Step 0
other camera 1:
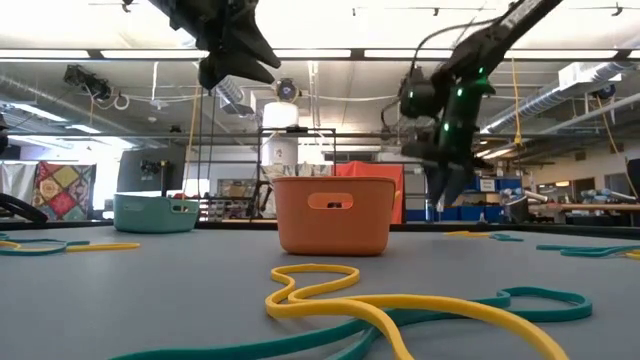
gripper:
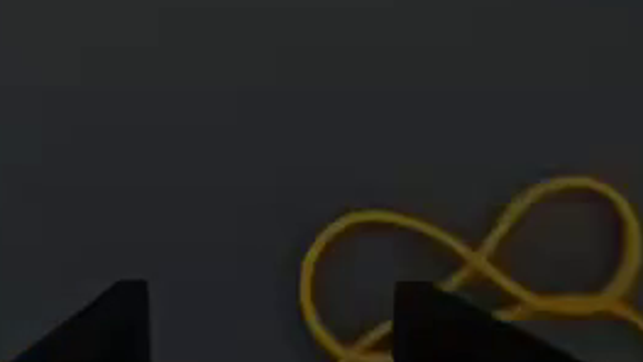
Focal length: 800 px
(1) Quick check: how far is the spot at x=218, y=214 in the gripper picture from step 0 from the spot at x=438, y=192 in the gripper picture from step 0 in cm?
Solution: The spot at x=218, y=214 in the gripper picture from step 0 and the spot at x=438, y=192 in the gripper picture from step 0 are 4.4 centimetres apart.
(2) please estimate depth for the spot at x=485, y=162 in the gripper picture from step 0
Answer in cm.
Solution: The spot at x=485, y=162 in the gripper picture from step 0 sits 16.2 centimetres from the camera.
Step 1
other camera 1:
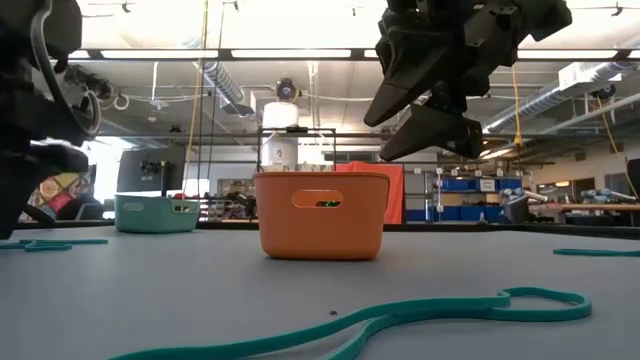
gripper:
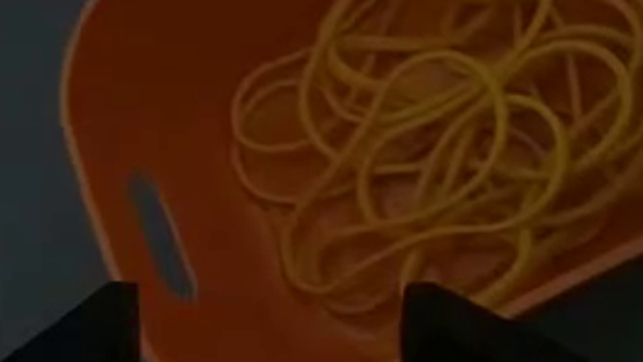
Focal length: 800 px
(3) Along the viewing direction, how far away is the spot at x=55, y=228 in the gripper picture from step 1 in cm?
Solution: The spot at x=55, y=228 in the gripper picture from step 1 lies at roughly 24.6 centimetres from the camera.
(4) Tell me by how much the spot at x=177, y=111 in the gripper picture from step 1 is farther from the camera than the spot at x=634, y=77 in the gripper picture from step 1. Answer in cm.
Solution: Along the optical axis, the spot at x=177, y=111 in the gripper picture from step 1 lies beyond the spot at x=634, y=77 in the gripper picture from step 1 by 3.2 centimetres.
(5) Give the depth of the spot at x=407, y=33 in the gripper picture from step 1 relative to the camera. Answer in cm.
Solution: From the lens, the spot at x=407, y=33 in the gripper picture from step 1 is about 19.4 centimetres away.
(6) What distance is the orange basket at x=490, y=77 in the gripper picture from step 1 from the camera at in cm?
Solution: The orange basket at x=490, y=77 in the gripper picture from step 1 sits 16.9 centimetres from the camera.
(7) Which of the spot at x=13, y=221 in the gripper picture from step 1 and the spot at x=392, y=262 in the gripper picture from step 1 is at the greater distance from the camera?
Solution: Of the spot at x=13, y=221 in the gripper picture from step 1 and the spot at x=392, y=262 in the gripper picture from step 1, the one sitting further away is the spot at x=13, y=221 in the gripper picture from step 1.
